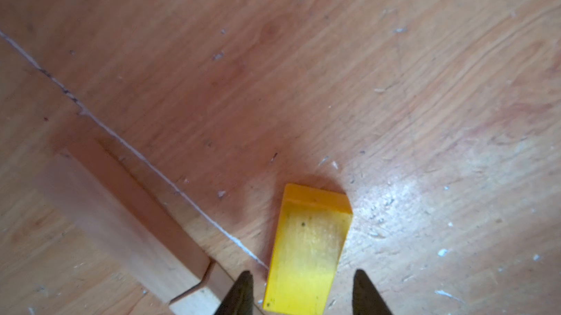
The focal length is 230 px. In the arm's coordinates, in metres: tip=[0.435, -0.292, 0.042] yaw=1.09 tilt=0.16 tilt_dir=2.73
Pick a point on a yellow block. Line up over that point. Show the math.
Yellow block: pixel (308, 252)
Spot straight below the gripper: (302, 267)
Gap right in the picture ≈ 0.003 m
Gap up in the picture ≈ 0.007 m
Picture right, in the arm's axes = (cos(yaw), sin(yaw)) = (cos(1.09), sin(1.09)) = (0.462, 0.887)
Picture up, in the arm's axes = (-sin(yaw), cos(yaw)) = (-0.887, 0.462)
Move = gap right × picture right + gap up × picture up = 0.003 × (0.462, 0.887) + 0.007 × (-0.887, 0.462) = (-0.005, 0.006) m
Target = tip + move = (0.435, -0.292) + (-0.005, 0.006) = (0.430, -0.286) m
Length of the move = √((-0.005)² + 0.006²) = 0.008 m
Lined up already (within 0.02 m)? 0.008 < 0.02, so yes
